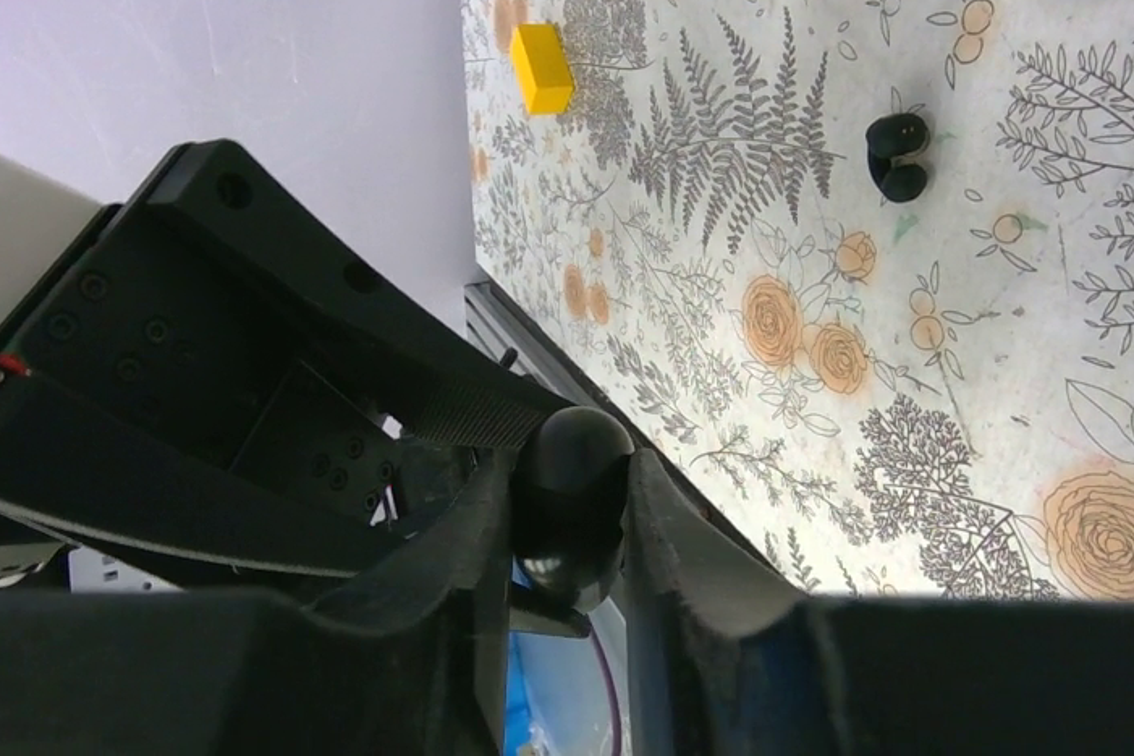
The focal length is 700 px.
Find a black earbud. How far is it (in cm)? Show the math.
Location: (898, 133)
Edges: (897, 115), (897, 203)
Span in pixels = 203 - 115 = 88 px
Physical span ≈ 2.6 cm
Distance = focal length · physical span / span in pixels = 700 · 2.6 / 88 = 20.7 cm
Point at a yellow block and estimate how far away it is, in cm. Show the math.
Location: (536, 47)
Edges: (528, 25), (556, 112)
Span in pixels = √((556 - 528)² + (112 - 25)²) = 91 px
Physical span ≈ 5.5 cm
Distance = focal length · physical span / span in pixels = 700 · 5.5 / 91 = 42.3 cm
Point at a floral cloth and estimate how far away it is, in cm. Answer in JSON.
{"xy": [937, 379], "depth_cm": 22.4}
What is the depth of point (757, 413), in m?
0.32
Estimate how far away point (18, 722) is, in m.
0.03
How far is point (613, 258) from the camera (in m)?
0.43
